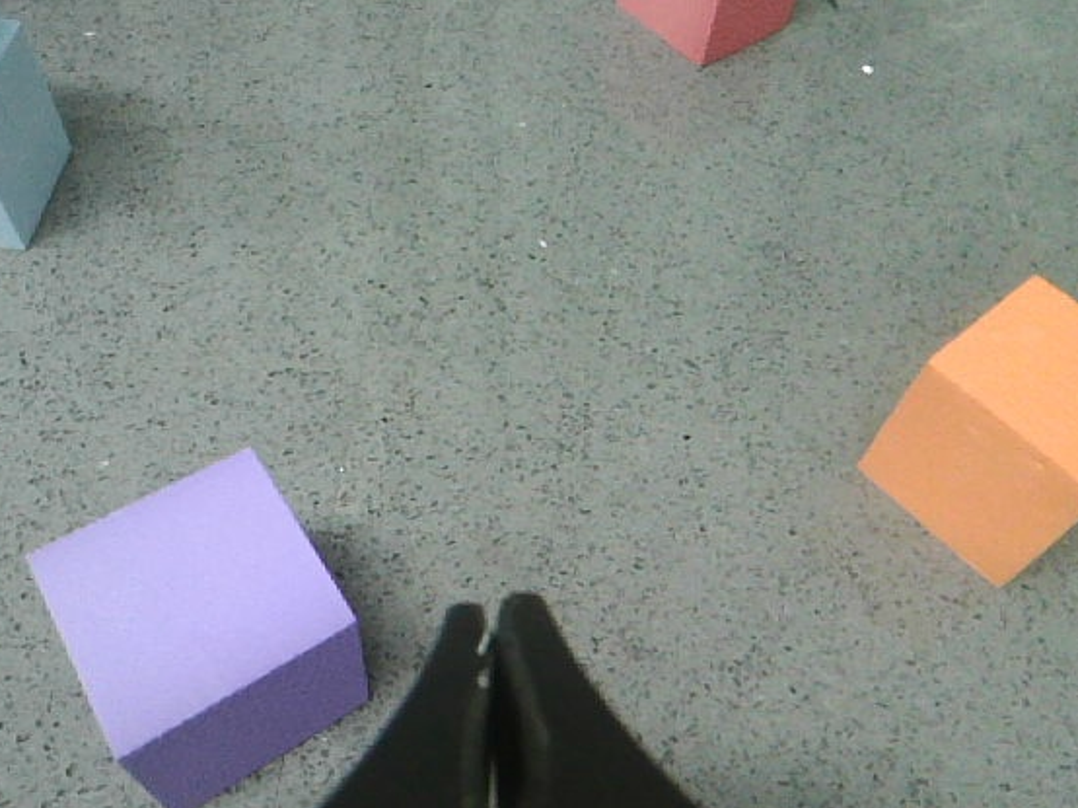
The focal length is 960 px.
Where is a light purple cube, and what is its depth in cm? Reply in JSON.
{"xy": [199, 627], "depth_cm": 23.3}
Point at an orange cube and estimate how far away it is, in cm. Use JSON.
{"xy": [1005, 433], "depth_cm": 28.1}
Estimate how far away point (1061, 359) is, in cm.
29.4
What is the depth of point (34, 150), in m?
0.374
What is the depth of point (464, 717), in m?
0.087
